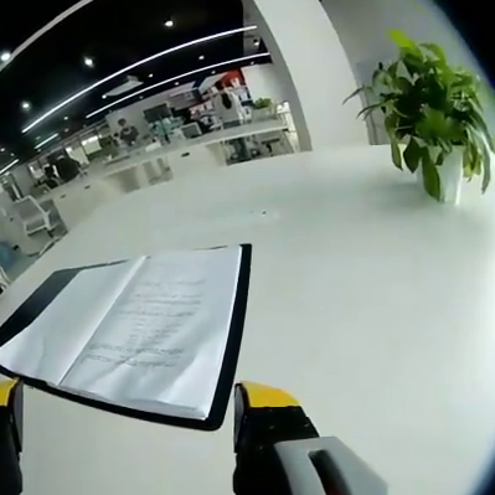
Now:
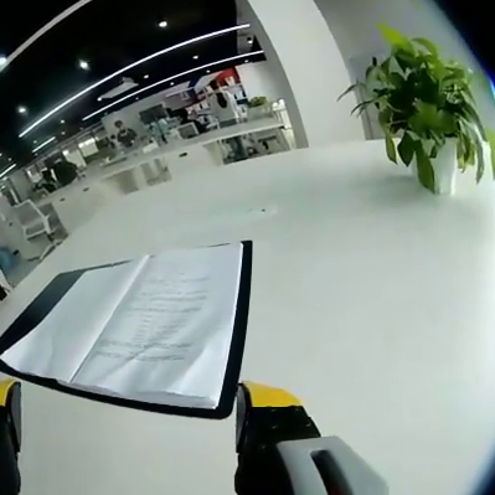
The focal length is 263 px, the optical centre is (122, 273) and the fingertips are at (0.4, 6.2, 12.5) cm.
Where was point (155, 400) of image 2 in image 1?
[144, 407]
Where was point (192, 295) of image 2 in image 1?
[187, 299]
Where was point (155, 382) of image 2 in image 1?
[145, 389]
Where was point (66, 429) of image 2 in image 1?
[58, 433]
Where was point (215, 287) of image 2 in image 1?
[210, 291]
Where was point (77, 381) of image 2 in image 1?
[66, 384]
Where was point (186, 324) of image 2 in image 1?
[179, 329]
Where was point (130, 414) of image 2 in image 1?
[120, 421]
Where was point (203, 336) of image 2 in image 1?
[196, 342]
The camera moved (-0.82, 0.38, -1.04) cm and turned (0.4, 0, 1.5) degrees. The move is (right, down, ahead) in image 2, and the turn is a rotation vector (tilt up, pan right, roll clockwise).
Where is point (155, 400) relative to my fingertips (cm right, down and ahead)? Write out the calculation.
Same point in image 1: (144, 407)
Lens distortion: too large to triangulate
Depth: about 24.1 cm
Right of the camera: about 3.3 cm
Down from the camera: about 12.7 cm
Offset = (right, down, depth) - fingertips = (3.3, 12.7, 24.1) - (0.4, 6.2, 12.5) = (2.9, 6.5, 11.6) cm
Between the fingers? no
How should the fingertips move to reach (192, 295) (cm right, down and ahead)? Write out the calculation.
Same point in image 1: (187, 299)
Lens distortion: small
Corrected for the turn = (187, 299) rotated by (-0.4, 0, -1.5) degrees = (188, 299)
Shift in x = 188 - 192 = -4 px, too small to triangulate
Depth: about 35.7 cm
Right of the camera: about 9.8 cm
Down from the camera: about 3.1 cm
Offset = (right, down, depth) - fingertips = (9.8, 3.1, 35.7) - (0.4, 6.2, 12.5) = (9.4, -3.1, 23.2) cm
Between the fingers? no
